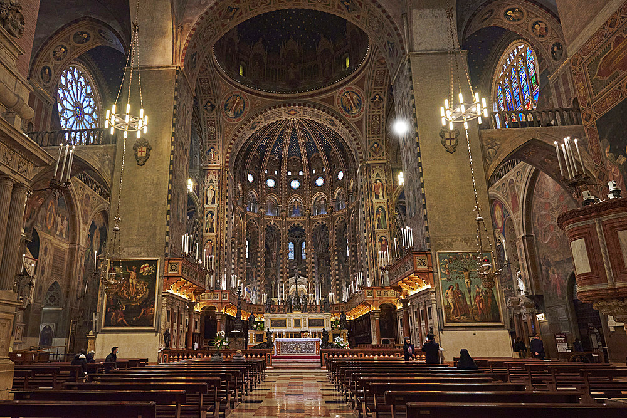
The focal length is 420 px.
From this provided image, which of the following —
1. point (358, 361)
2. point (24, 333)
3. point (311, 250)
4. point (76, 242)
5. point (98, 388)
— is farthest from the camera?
point (311, 250)

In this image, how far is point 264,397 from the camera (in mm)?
8227

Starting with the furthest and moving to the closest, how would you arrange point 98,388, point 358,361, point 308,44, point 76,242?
1. point 308,44
2. point 76,242
3. point 358,361
4. point 98,388

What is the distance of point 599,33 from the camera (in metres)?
12.7

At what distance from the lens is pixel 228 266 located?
24156 mm

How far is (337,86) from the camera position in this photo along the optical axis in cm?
2520

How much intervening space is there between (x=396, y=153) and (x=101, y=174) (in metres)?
16.0

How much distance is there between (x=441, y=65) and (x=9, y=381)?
48.8ft

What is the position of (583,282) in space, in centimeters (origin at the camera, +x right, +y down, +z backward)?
(464, 127, -727)

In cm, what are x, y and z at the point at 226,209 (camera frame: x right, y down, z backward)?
(-501, 4, -2420)

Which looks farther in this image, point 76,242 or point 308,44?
point 308,44

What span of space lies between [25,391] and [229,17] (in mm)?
16788

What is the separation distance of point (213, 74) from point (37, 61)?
8.55 m

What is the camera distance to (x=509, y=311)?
898 inches

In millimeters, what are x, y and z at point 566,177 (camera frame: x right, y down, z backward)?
(6389, -808, -10672)

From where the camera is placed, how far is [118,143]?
15.0 m

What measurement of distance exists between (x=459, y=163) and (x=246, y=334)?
68.0 ft

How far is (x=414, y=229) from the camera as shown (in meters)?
15.0

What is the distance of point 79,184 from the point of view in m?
22.0

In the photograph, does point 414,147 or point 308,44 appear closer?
point 414,147

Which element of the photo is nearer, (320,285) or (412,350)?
(412,350)

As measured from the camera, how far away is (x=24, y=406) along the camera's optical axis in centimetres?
309

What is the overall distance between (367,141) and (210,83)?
370 inches
